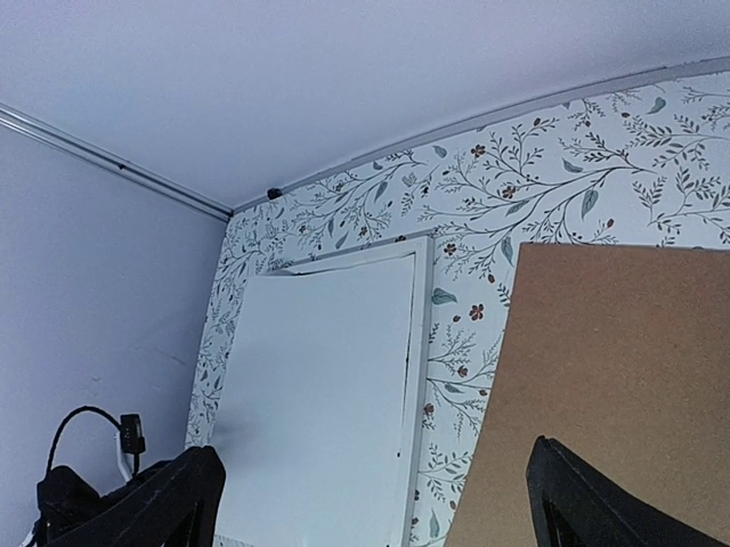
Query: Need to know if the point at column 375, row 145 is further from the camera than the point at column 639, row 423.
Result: yes
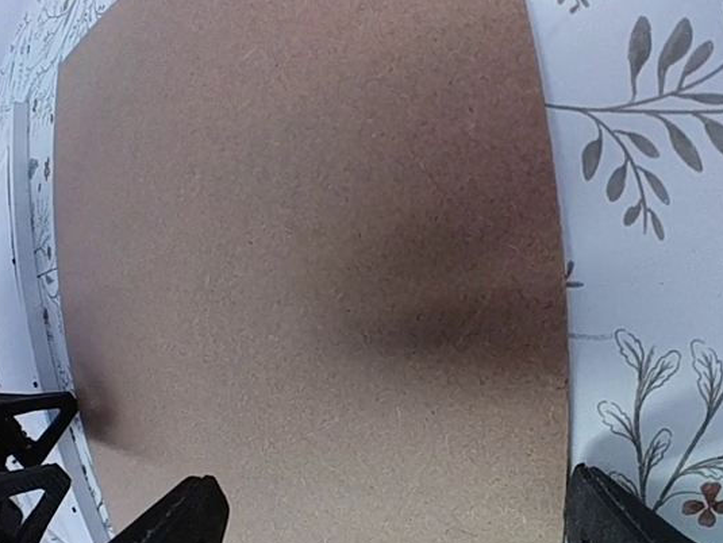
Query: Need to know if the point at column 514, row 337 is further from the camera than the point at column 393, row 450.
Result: no
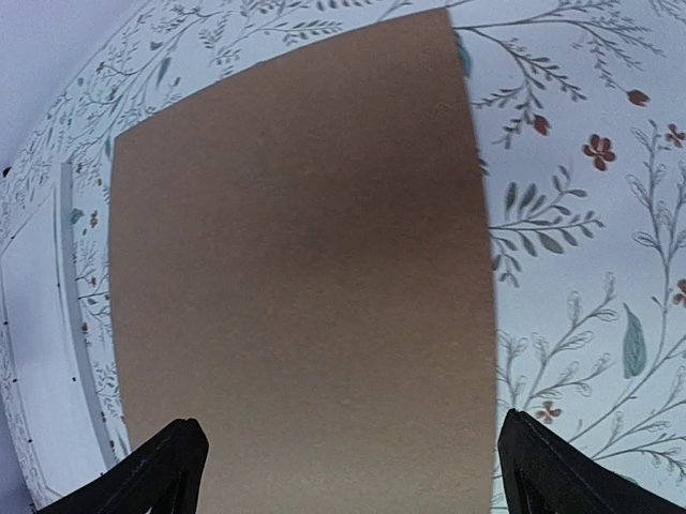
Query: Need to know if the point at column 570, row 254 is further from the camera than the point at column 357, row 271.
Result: no
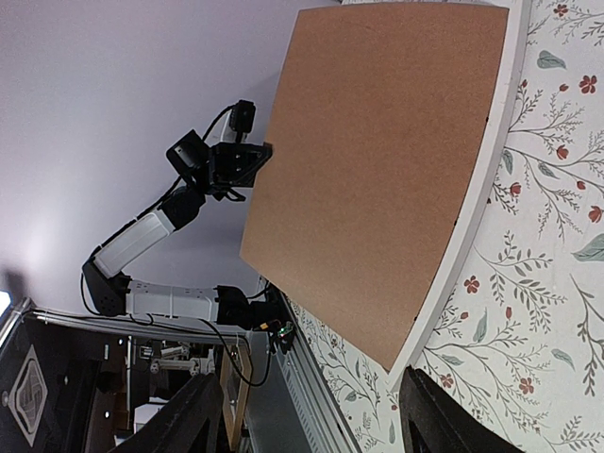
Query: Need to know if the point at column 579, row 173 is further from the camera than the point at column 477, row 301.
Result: no
